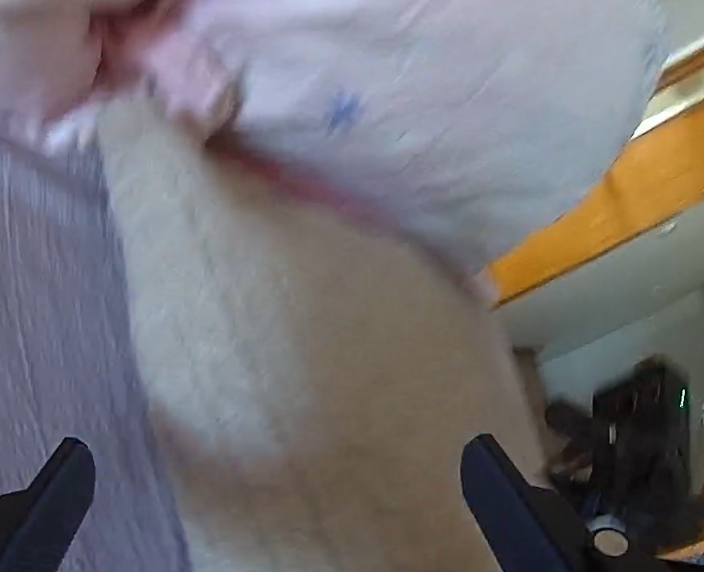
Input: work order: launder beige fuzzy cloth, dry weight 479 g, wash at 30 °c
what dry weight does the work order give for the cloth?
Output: 479 g
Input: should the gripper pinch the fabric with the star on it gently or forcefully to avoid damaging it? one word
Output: gently
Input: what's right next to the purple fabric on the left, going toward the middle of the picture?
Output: a beige fuzzy cloth
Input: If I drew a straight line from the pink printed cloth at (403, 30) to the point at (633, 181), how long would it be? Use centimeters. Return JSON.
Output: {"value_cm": 158.1}
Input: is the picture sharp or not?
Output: it's not very sharp, with a lot of it looking blurry.
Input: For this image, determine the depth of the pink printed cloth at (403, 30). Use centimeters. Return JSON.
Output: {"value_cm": 21.9}
